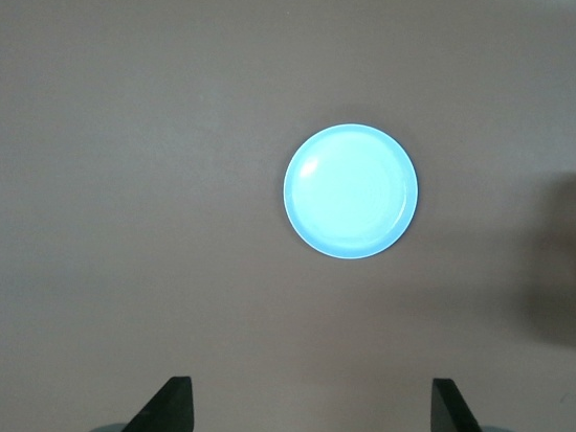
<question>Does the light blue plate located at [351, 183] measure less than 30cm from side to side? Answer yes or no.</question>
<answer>Yes</answer>
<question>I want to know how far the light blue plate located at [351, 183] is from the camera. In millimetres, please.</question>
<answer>Approximately 576mm</answer>
